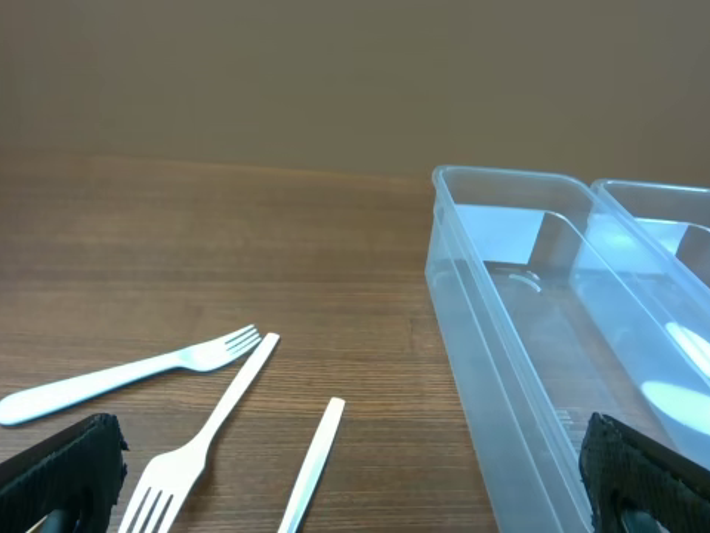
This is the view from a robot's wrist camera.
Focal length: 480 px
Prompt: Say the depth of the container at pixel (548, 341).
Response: 38.2 cm

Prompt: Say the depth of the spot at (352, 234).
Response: 49.2 cm

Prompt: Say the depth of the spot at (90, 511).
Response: 8.4 cm

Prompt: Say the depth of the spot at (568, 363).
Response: 36.3 cm

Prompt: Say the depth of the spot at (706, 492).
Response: 6.4 cm

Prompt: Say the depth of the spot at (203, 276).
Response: 40.9 cm

